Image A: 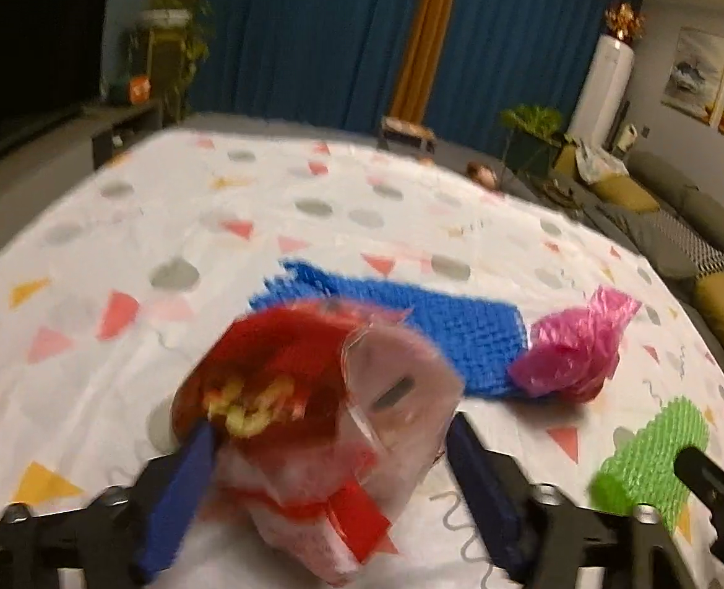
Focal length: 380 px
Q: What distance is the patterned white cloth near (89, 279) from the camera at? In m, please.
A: 0.19 m.
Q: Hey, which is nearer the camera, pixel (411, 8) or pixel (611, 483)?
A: Pixel (611, 483).
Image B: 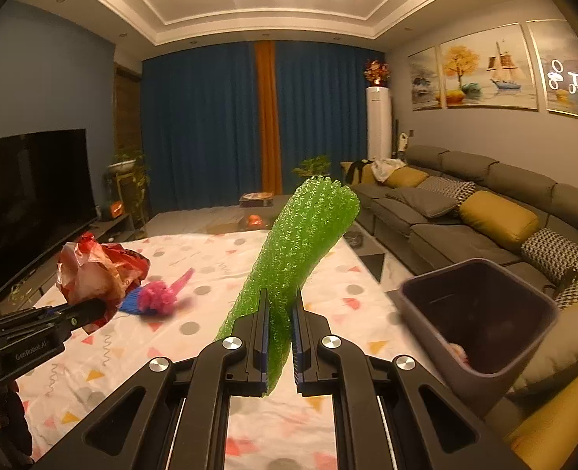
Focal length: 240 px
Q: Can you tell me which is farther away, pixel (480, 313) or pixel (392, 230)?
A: Pixel (392, 230).
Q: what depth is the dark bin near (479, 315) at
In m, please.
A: 0.35 m.
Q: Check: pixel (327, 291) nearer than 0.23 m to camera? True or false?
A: False.
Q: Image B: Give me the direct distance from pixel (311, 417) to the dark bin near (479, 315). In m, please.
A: 0.40 m.
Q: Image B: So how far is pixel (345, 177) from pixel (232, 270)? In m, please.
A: 2.52 m.
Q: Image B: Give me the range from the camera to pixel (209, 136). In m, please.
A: 2.98 m.
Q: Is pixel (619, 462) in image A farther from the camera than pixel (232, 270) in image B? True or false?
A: False.
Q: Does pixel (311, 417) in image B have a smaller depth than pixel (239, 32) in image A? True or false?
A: True.
